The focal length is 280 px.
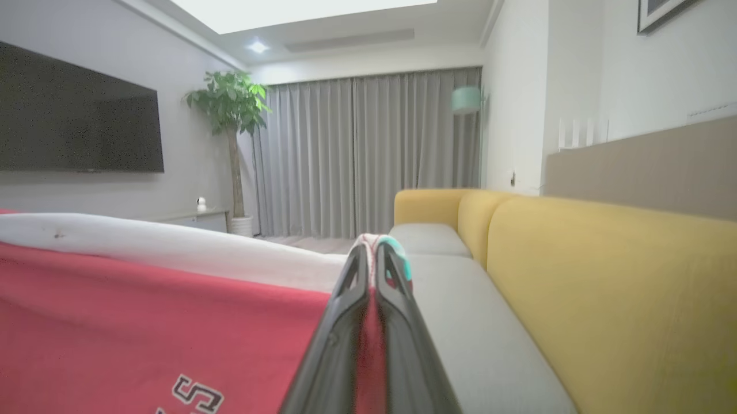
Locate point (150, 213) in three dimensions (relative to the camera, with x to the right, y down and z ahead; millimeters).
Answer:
(-1941, -148, 2479)

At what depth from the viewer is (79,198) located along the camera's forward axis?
1.935 m

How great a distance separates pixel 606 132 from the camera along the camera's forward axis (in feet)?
4.676

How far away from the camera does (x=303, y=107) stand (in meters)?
3.789

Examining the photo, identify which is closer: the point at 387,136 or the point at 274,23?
the point at 274,23

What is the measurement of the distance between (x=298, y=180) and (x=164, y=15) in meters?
2.151

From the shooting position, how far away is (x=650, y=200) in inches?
30.92

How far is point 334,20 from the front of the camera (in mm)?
2873

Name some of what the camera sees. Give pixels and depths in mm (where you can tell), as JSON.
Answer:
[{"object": "potted plant", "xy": [230, 108], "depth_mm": 3019}, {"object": "garment", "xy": [143, 311]}, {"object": "wall television", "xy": [74, 115], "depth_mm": 1800}]

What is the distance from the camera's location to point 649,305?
409 millimetres

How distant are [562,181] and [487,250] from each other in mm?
488

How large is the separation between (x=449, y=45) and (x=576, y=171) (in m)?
2.857

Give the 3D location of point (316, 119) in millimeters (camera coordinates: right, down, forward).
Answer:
(-702, -1487, 3784)

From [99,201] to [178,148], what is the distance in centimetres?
91.5

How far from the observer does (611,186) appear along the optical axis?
96.6 cm

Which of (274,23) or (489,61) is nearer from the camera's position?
(274,23)

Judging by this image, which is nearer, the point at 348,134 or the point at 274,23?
the point at 274,23

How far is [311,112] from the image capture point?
3779 mm
